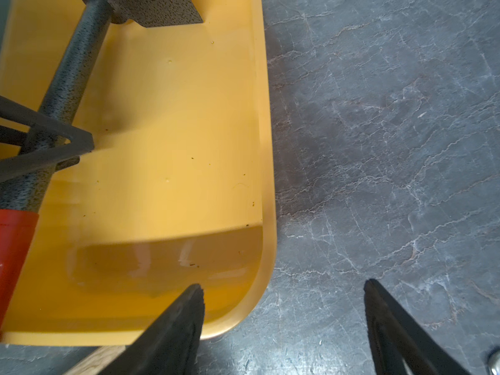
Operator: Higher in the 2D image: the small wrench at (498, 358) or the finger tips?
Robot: The finger tips
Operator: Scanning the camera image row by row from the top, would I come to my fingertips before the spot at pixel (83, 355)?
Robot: Yes
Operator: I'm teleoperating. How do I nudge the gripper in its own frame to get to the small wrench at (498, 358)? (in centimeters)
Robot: Right by 15.5 cm, then down by 8.6 cm, then forward by 2.1 cm
